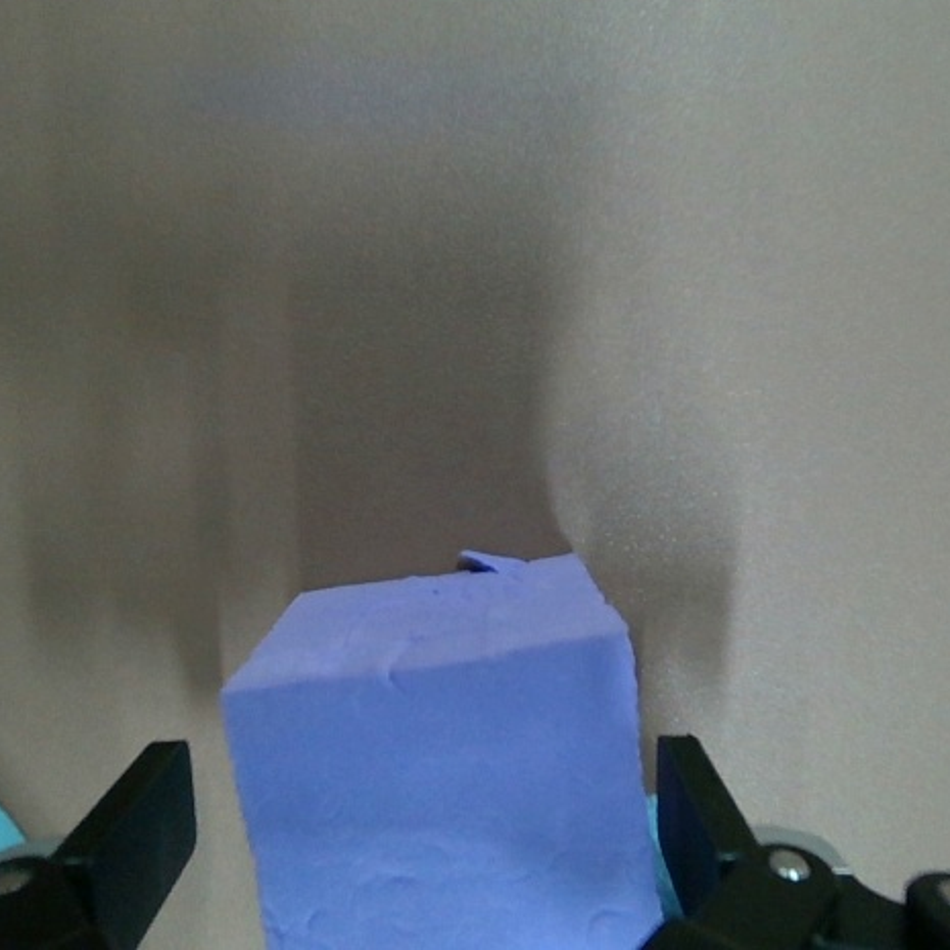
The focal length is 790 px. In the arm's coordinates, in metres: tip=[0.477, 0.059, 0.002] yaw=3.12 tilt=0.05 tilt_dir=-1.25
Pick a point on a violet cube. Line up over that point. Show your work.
Violet cube: at (444, 754)
Spot straight below the gripper: (426, 750)
Error right in the image ≈ 0.007 m
Error up in the image ≈ 0.020 m
Image right, in the arm's axes = (cos(yaw), sin(yaw)) = (cos(3.12), sin(3.12)) = (-1.000, 0.022)
Image up, in the arm's axes = (-sin(yaw), cos(yaw)) = (-0.022, -1.000)
Move = error right × image right + error up × image up = 0.007 × (-1.000, 0.022) + 0.020 × (-0.022, -1.000) = (-0.007, -0.020) m
Target = tip + move = (0.477, 0.059) + (-0.007, -0.020) = (0.470, 0.039) m
Length of the move = √((-0.007)² + (-0.020)²) = 0.021 m
Already lined up (within 0.02 m)? 0.021 ≥ 0.02, so no
